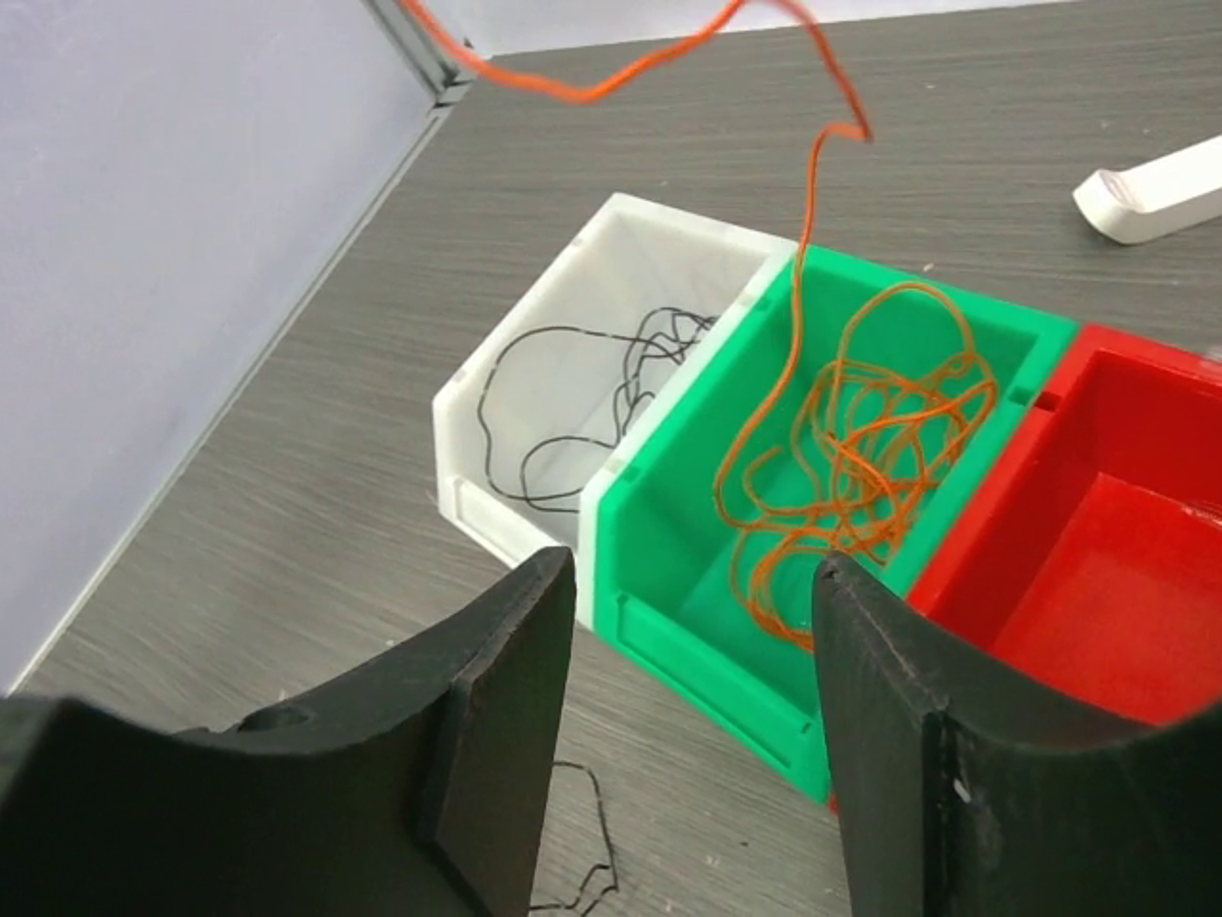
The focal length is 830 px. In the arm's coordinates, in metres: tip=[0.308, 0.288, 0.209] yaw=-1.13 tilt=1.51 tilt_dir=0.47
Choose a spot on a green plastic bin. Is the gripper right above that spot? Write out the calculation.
Green plastic bin: at (661, 564)
Where the gripper would land: (897, 814)
Error right in the image ≈ -0.077 m
Error up in the image ≈ 0.097 m
Image right, in the arm's axes = (cos(yaw), sin(yaw)) = (cos(-1.13), sin(-1.13)) = (0.427, -0.904)
Image up, in the arm's axes = (-sin(yaw), cos(yaw)) = (0.904, 0.427)
Move = error right · image right + error up · image up = -0.077 · (0.427, -0.904) + 0.097 · (0.904, 0.427) = (0.055, 0.111) m
New position = tip + move = (0.308, 0.288) + (0.055, 0.111) = (0.363, 0.399) m
Distance to move = √(0.055² + 0.111²) = 0.124 m
Lined up (within 0.02 m)? 0.124 ≥ 0.02, so no
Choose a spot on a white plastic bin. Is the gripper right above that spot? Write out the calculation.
White plastic bin: at (655, 258)
Where the gripper would land: (897, 814)
Error right in the image ≈ -0.075 m
Error up in the image ≈ 0.263 m
Image right, in the arm's axes = (cos(yaw), sin(yaw)) = (cos(-1.13), sin(-1.13)) = (0.427, -0.904)
Image up, in the arm's axes = (-sin(yaw), cos(yaw)) = (0.904, 0.427)
Move = error right · image right + error up · image up = -0.075 · (0.427, -0.904) + 0.263 · (0.904, 0.427) = (0.206, 0.180) m
New position = tip + move = (0.308, 0.288) + (0.206, 0.180) = (0.514, 0.468) m
Distance to move = √(0.206² + 0.180²) = 0.274 m
Lined up (within 0.02 m)? 0.274 ≥ 0.02, so no
